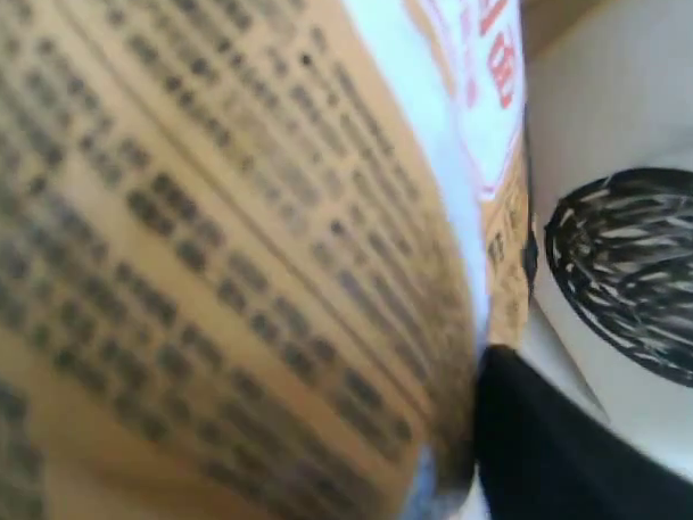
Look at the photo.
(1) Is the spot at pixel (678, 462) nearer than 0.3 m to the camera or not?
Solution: yes
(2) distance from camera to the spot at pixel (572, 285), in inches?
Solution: ~7.1 in
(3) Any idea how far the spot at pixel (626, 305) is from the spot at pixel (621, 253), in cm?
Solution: ~1.8 cm
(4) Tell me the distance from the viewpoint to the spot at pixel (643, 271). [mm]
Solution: ~159 mm
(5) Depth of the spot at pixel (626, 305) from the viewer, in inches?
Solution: ~6.6 in
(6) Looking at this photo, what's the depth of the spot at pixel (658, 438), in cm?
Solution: ~19.4 cm
